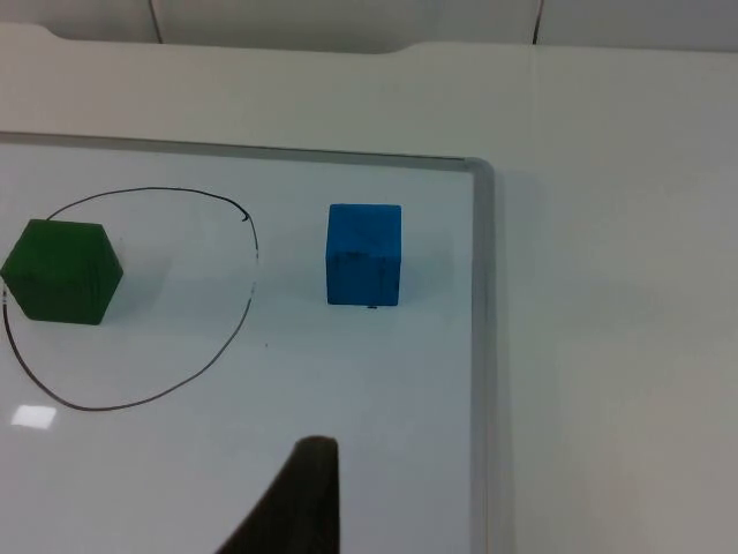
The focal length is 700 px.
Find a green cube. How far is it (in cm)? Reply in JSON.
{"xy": [62, 271], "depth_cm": 44.6}
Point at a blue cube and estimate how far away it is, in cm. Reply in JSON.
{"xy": [364, 231], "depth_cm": 46.6}
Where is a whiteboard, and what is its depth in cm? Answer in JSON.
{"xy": [163, 476], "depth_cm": 41.1}
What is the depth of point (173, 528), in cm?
39.1
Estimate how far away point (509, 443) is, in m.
0.424
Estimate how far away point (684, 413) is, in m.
0.438
